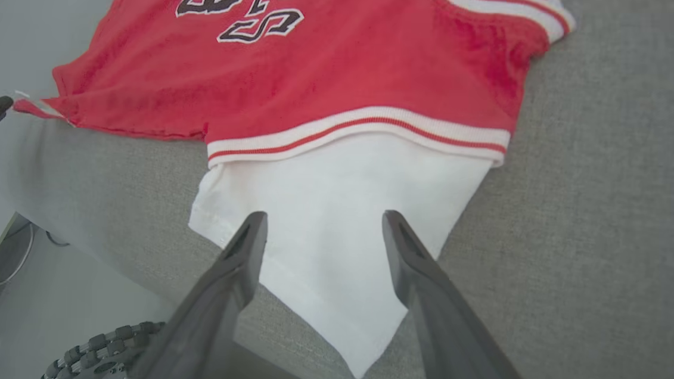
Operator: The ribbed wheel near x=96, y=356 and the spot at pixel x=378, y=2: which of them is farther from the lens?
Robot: The ribbed wheel near x=96, y=356.
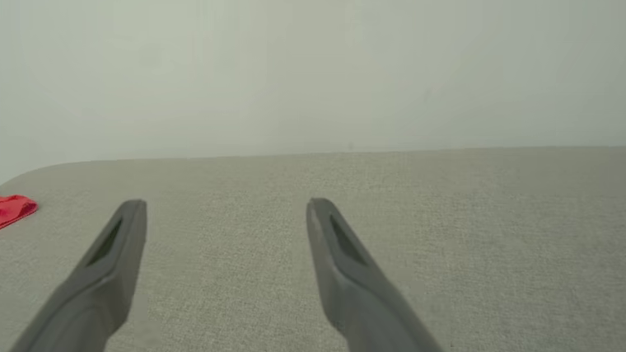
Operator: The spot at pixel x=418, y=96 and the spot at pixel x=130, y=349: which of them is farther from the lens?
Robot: The spot at pixel x=418, y=96.
